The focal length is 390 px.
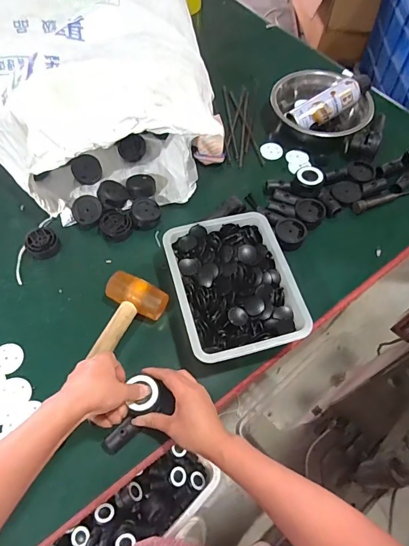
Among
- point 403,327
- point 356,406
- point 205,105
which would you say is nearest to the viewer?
point 205,105

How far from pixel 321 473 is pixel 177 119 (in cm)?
109.3

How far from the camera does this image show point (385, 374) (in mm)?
844

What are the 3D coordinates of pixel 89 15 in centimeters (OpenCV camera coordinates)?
(-19.7, -43.9, 68.3)

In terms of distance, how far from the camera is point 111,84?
625mm

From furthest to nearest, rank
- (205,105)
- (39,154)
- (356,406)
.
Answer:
(356,406) > (205,105) > (39,154)

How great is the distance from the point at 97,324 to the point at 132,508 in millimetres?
639

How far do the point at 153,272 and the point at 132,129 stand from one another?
22.9 cm

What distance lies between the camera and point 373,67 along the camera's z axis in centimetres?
198.0

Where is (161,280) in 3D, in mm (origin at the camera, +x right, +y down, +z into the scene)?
(-73, 14, 661)

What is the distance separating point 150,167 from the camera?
0.797 m

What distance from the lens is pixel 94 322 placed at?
623 millimetres

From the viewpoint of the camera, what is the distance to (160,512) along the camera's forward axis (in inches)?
38.91

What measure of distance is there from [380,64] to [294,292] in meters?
1.809

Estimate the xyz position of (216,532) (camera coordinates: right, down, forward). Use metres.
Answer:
(0.036, 0.791, 1.156)

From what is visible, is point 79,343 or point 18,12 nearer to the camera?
point 79,343

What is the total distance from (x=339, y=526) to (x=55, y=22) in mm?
945

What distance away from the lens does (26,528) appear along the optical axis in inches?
18.56

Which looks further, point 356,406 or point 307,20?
point 307,20

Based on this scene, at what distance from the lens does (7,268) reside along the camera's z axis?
2.192ft

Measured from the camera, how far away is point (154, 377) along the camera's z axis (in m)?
0.525

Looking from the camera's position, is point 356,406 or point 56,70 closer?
point 56,70

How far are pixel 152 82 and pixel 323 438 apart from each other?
1.097 meters
